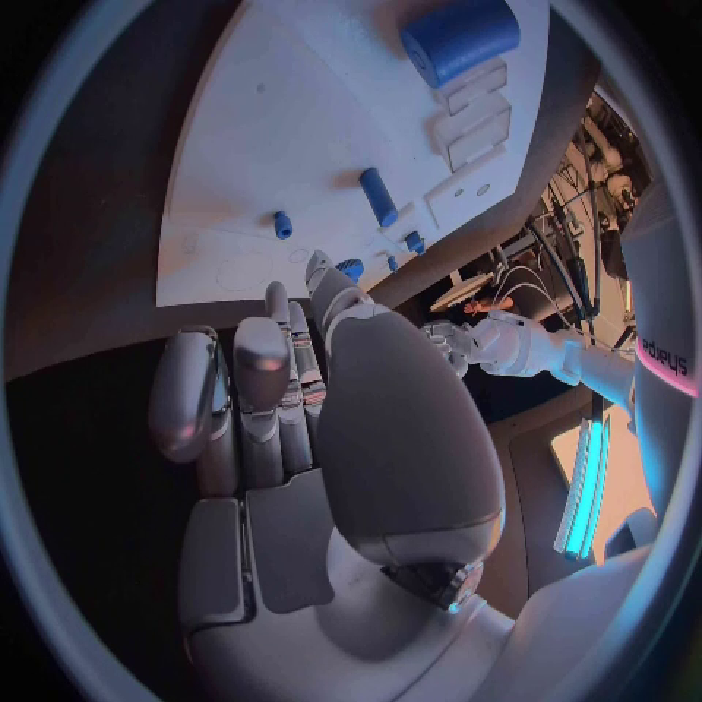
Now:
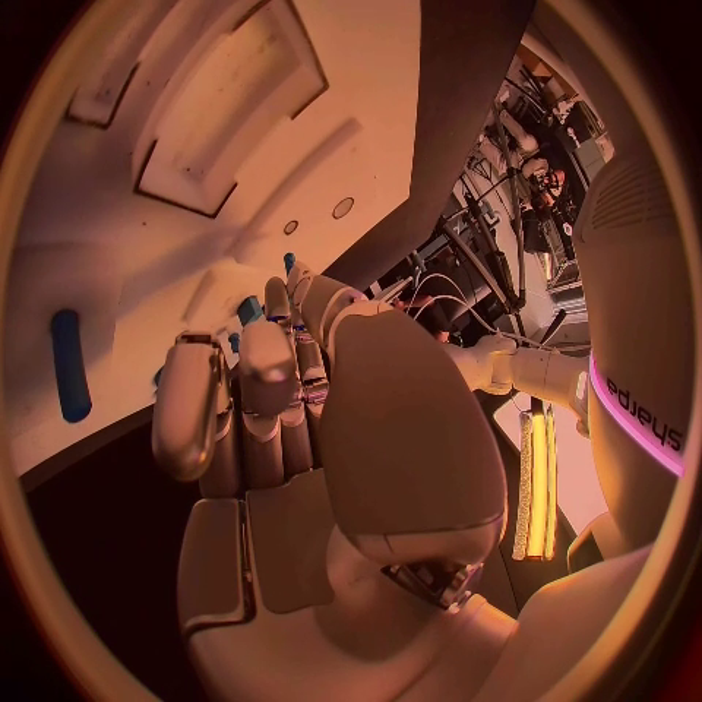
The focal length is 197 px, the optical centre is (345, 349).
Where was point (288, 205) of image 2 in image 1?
[465, 180]
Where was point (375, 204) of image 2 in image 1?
[495, 193]
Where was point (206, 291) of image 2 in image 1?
[405, 214]
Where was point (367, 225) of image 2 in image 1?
[486, 207]
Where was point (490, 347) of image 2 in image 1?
[565, 337]
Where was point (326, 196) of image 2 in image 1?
[479, 181]
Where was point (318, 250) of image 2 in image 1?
[458, 215]
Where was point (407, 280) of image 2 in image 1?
[488, 275]
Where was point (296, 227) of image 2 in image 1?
[460, 194]
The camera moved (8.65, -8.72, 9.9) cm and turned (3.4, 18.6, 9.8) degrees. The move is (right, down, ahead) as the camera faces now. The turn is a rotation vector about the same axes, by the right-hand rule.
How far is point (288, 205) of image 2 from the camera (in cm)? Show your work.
Match in image 1: (465, 180)
Lens distortion: too large to triangulate
Estimated depth ≈ 11.5 cm
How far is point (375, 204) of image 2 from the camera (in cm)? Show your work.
Match in image 1: (495, 193)
Lens distortion: too large to triangulate
Estimated depth ≈ 19.5 cm
